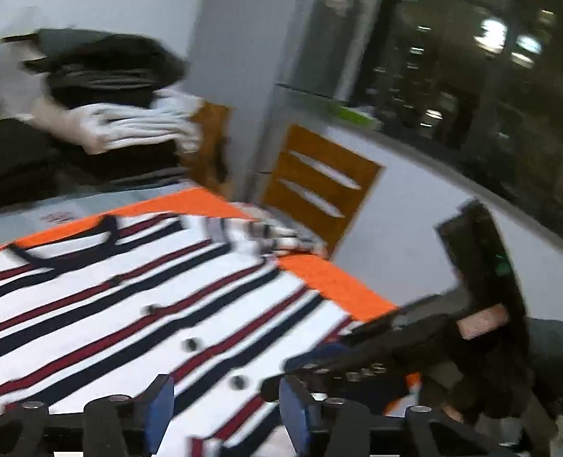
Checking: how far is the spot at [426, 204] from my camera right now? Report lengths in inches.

around 71.3 inches

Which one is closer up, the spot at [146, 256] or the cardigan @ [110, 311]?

the cardigan @ [110, 311]

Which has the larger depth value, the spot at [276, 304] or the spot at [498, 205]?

the spot at [498, 205]

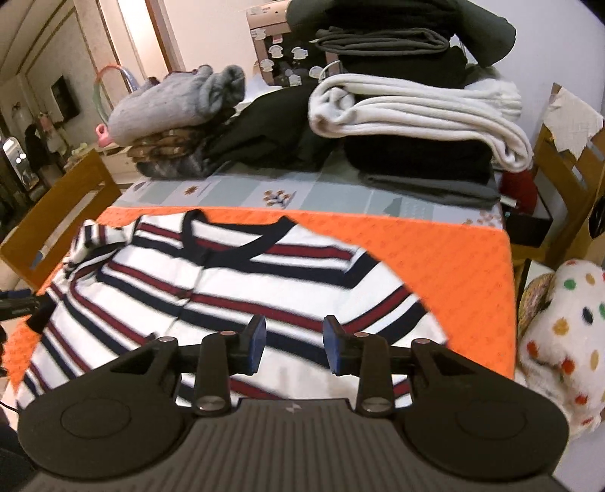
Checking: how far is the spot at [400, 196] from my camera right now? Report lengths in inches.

around 15.4 inches

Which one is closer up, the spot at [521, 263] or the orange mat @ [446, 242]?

the orange mat @ [446, 242]

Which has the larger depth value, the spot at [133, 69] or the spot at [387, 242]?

the spot at [133, 69]

